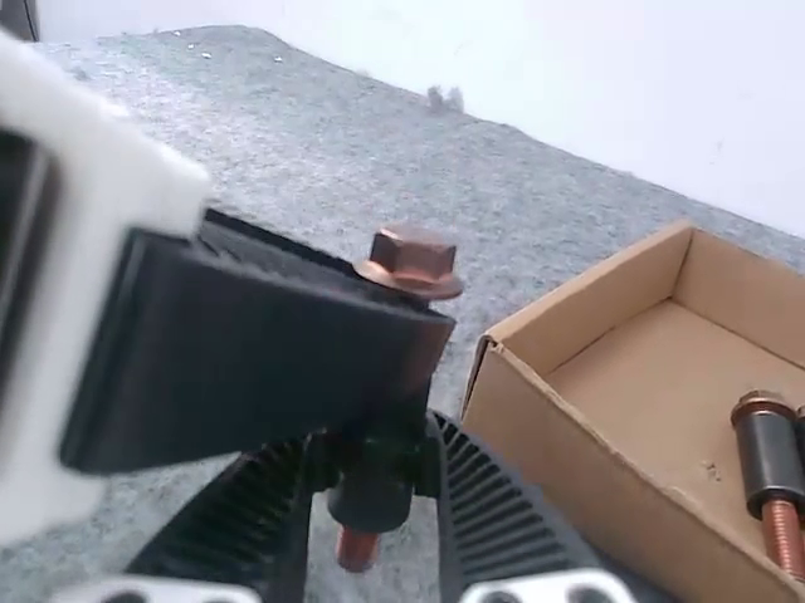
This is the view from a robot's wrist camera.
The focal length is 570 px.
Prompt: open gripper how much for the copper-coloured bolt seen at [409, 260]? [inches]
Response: 0.6

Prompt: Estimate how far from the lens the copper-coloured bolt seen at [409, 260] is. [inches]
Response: 4.0

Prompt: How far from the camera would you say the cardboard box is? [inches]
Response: 8.7

